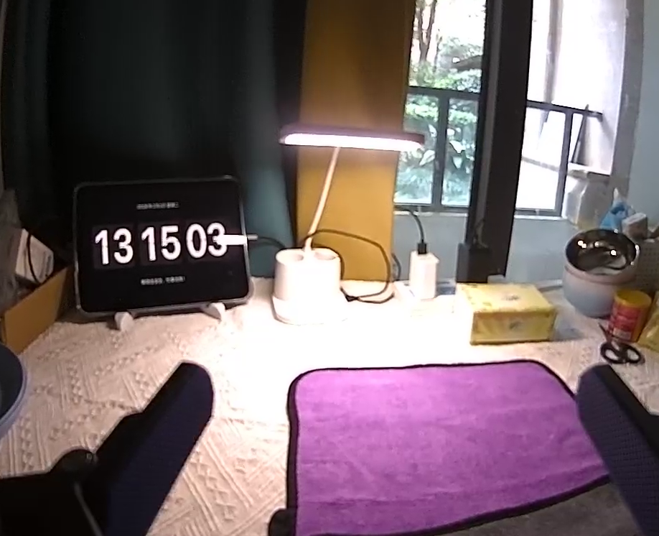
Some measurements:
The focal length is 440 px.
The scissors are how far from the camera? Use inches. Format: JSON
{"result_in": 19.0}
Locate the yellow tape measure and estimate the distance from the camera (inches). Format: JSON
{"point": null, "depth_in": null}
the spot at pixel [634, 106] or the spot at pixel [566, 379] nearer to camera
Format: JSON
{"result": "spot at pixel [566, 379]"}
Of the spot at pixel [400, 72] and the spot at pixel [245, 269], which is a longer way from the camera? Format: JSON
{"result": "spot at pixel [245, 269]"}
For my depth test, please say which of the spot at pixel [156, 60] and the lamp is the farther object. Format: JSON
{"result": "spot at pixel [156, 60]"}
Roughly how far is the white cloth at [108, 391] from the spot at pixel [253, 431] in the actual scene? Use inches. Format: JSON
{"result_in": 6.6}
